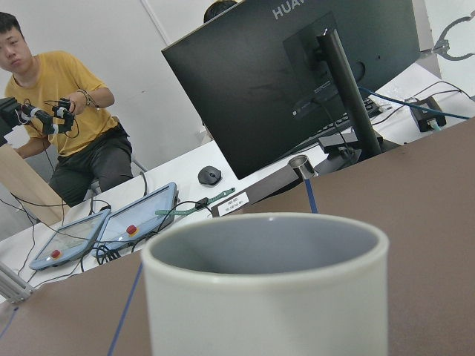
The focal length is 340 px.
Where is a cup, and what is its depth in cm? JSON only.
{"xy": [269, 283], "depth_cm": 9.8}
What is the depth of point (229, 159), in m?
0.738
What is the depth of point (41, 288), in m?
0.899
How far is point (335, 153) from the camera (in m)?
0.830
